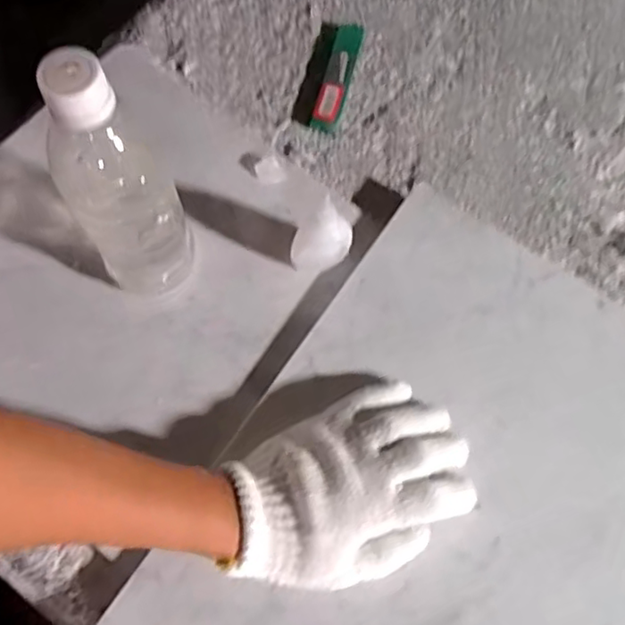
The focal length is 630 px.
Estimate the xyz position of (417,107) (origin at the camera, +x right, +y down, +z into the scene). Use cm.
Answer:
(9.2, -18.1, 55.2)

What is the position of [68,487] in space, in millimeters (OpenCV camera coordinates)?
(-113, 80, 296)

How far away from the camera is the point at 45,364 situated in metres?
0.447

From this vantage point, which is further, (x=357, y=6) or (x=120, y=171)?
(x=357, y=6)

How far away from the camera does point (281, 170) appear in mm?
512

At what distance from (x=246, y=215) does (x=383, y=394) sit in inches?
7.10

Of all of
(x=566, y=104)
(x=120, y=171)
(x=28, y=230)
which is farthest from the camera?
(x=566, y=104)

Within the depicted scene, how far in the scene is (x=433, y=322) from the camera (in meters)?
0.458

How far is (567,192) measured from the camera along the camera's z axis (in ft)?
1.743

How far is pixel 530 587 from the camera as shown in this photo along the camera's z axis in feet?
1.347

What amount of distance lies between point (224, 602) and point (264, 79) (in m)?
0.418

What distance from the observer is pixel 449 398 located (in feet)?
1.459

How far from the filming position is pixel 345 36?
1.854 feet

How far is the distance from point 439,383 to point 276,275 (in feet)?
0.475

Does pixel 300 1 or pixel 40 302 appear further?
pixel 300 1

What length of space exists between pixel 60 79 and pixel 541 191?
1.297 ft

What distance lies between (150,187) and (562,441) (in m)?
0.325

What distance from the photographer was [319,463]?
389mm

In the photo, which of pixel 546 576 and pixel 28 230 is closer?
pixel 546 576

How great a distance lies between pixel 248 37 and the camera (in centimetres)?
56.8

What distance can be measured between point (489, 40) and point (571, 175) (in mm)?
157

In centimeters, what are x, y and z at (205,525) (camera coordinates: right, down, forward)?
(-5.8, 11.6, 35.0)

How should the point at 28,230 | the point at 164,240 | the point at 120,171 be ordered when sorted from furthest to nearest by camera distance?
the point at 28,230 > the point at 164,240 > the point at 120,171
